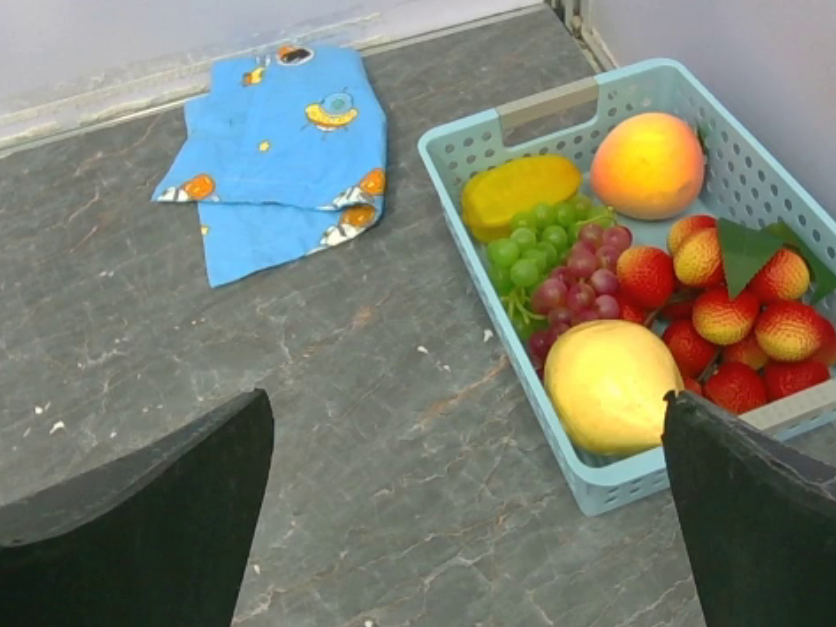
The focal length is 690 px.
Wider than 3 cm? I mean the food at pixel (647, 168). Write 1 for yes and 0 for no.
1
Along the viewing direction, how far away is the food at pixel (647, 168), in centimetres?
48 cm.
